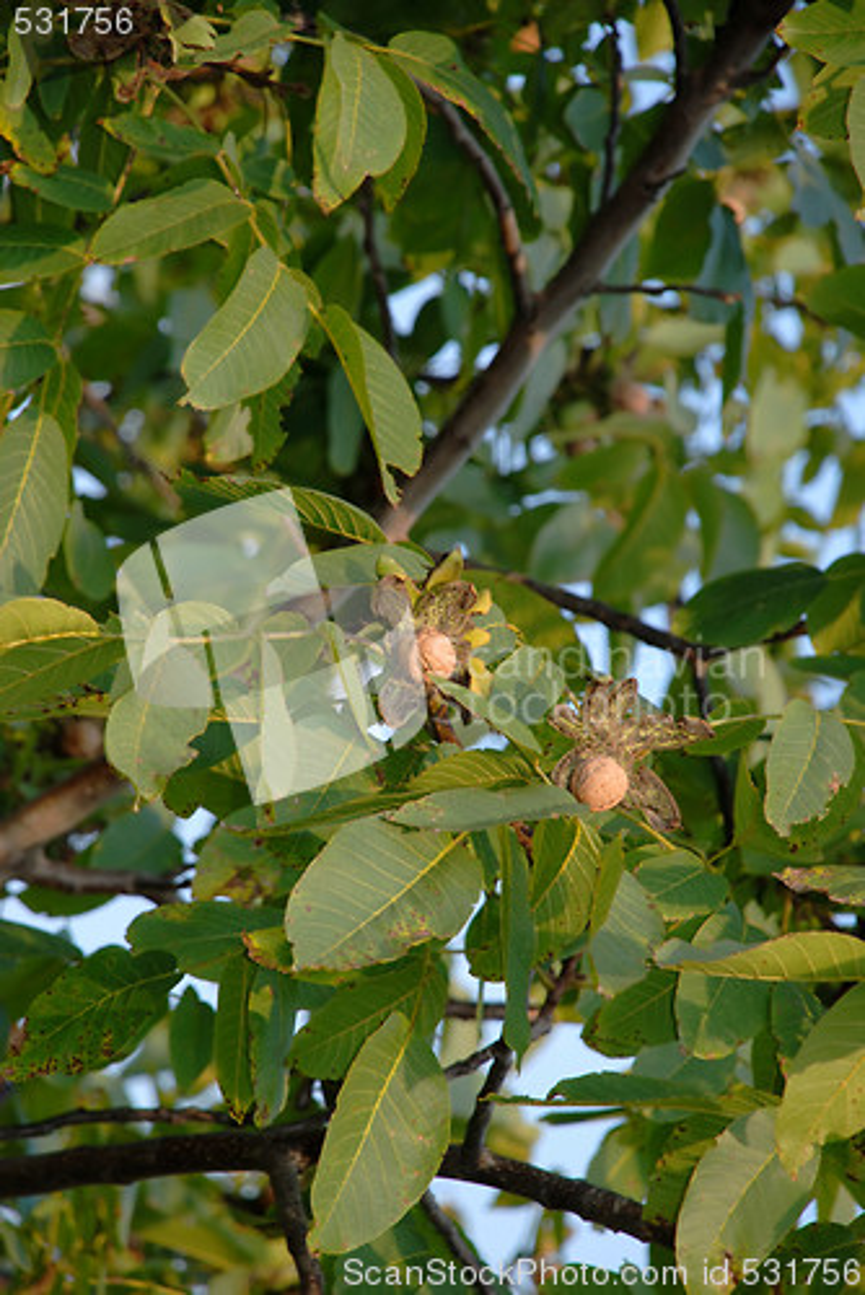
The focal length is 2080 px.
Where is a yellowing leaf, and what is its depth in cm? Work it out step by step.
Position in the image: (247, 337)
Edge pixels: (200, 407), (288, 270)
Apparent size = √((288 - 200)² + (407 - 270)²) = 163 px
Physical size ≈ 9.0 cm
Distance = focal length × physical size / apparent size = 2080 × 9.0 / 163 = 114.8 cm
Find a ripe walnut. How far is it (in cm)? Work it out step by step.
Position in the image: (620, 749)
Edge pixels: (581, 698), (679, 824)
Apparent size = √((679 - 581)² + (824 - 698)²) = 160 px
Physical size ≈ 8.5 cm
Distance = focal length × physical size / apparent size = 2080 × 8.5 / 160 = 110.5 cm
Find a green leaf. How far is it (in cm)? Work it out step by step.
Position in the image: (381, 1138)
Edge pixels: (340, 1252), (410, 1026)
Apparent size = √((410 - 340)² + (1252 - 1026)²) = 237 px
Physical size ≈ 12.1 cm
Distance = focal length × physical size / apparent size = 2080 × 12.1 / 237 = 106.2 cm
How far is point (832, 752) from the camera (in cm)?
113.4
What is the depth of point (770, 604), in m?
1.599
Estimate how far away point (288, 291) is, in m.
1.193
